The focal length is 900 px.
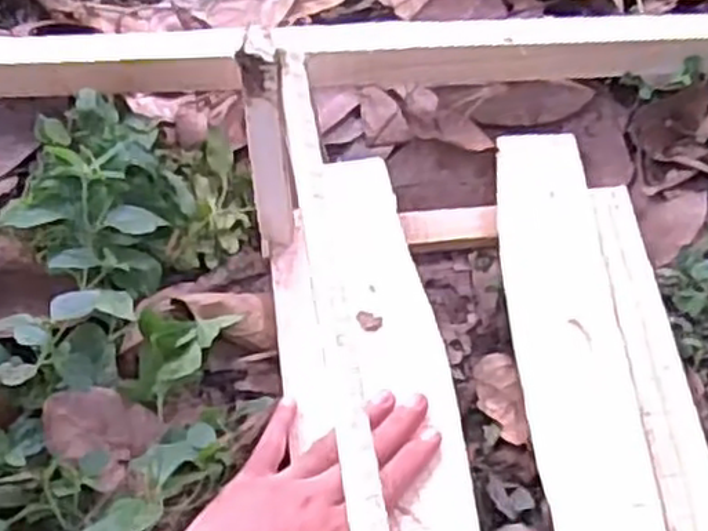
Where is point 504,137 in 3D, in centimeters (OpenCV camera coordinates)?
(10.9, -9.4, 65.7)

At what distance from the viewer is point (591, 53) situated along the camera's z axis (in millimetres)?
663

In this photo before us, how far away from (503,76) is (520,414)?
0.250m

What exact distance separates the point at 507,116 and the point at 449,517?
0.986 feet

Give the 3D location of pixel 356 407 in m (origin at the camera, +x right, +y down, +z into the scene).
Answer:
(0.001, 0.055, 0.357)

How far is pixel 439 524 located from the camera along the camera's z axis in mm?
534

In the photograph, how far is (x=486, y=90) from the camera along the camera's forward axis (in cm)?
66.8

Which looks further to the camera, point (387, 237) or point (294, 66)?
point (387, 237)

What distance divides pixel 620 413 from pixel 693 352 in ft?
0.243

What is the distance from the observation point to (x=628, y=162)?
2.183 ft

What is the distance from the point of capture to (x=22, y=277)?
1.876 feet

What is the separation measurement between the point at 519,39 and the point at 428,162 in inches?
4.32

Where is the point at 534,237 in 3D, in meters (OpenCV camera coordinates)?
(0.123, -0.020, 0.624)

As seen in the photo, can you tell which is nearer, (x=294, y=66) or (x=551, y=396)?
(x=294, y=66)

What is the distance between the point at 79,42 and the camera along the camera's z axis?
631 millimetres

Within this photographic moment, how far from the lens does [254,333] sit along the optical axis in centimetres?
58.7

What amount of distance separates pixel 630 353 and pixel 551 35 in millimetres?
235

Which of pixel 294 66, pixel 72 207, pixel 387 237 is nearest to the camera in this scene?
pixel 294 66

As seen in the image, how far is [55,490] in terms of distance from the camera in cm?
51.8

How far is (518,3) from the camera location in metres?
0.726

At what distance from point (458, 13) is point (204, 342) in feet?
1.068

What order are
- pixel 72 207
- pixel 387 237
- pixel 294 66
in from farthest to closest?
pixel 387 237 → pixel 72 207 → pixel 294 66

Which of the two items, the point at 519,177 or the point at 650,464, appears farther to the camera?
the point at 519,177
